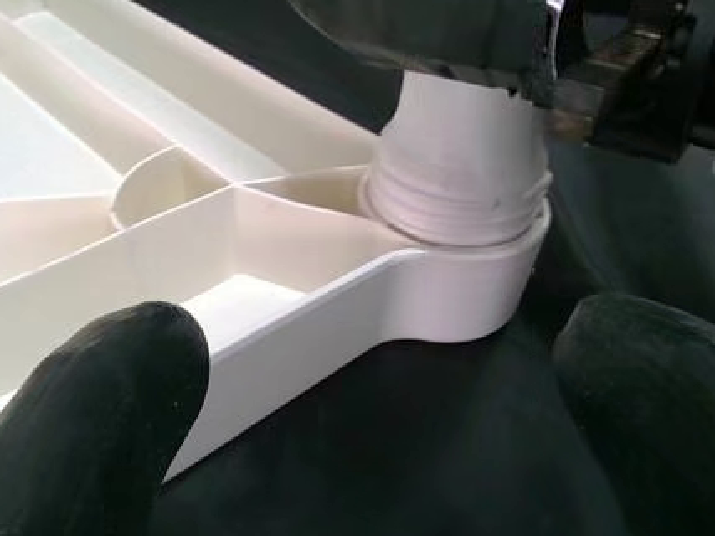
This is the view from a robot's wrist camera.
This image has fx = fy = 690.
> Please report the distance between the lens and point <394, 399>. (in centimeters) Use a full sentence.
The z-distance from the camera to point <394, 399> is 17.2 centimeters.
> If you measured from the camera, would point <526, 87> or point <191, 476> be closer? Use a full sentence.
Between point <526, 87> and point <191, 476>, the one that comes first in depth is point <526, 87>.
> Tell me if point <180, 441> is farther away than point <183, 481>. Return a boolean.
False
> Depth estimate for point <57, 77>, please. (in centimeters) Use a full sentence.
Point <57, 77> sits 25.1 centimeters from the camera.
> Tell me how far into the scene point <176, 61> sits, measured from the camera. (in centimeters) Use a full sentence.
Point <176, 61> is at a depth of 27.0 centimeters.
